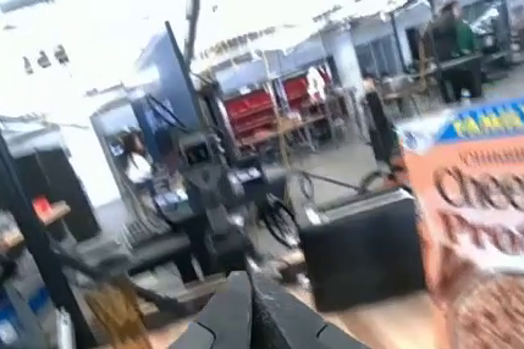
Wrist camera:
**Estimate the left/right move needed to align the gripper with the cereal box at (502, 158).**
Right by 0.244 m

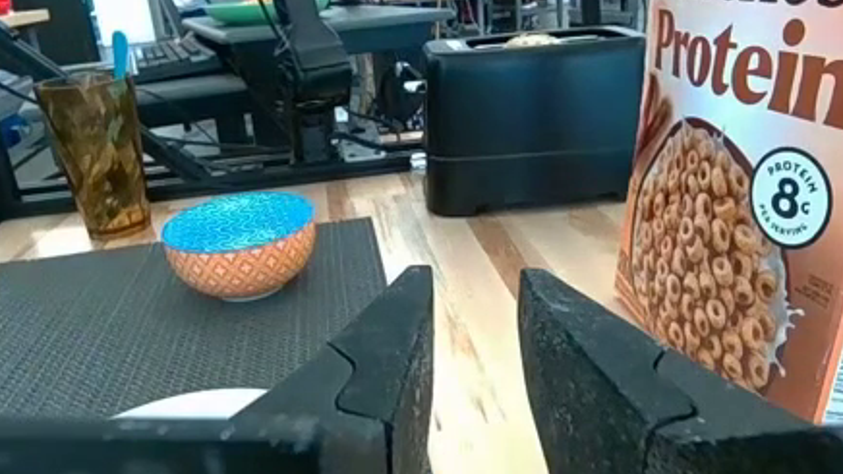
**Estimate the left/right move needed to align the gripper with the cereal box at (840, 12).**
Right by 0.147 m

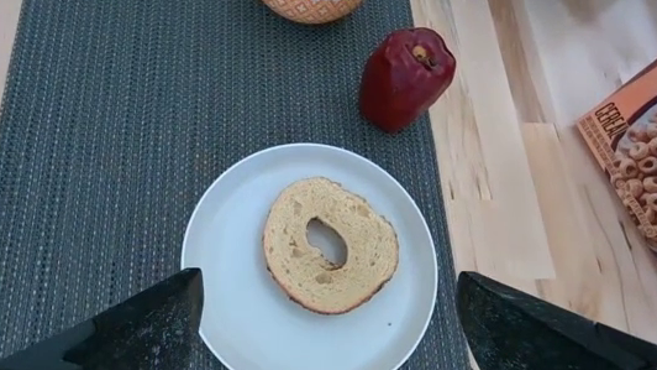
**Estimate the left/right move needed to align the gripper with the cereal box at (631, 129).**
Right by 0.285 m

